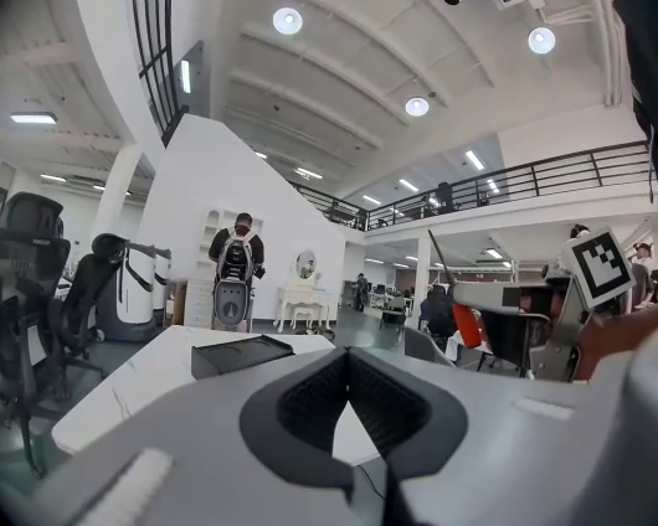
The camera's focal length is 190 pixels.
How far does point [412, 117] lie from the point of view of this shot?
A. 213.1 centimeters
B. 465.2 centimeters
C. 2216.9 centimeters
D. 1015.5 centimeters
B. 465.2 centimeters
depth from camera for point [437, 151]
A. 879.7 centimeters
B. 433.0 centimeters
B. 433.0 centimeters
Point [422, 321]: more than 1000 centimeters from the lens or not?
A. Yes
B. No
B. No
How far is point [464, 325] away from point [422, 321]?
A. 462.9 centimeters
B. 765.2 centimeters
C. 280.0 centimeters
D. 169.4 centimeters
A. 462.9 centimeters
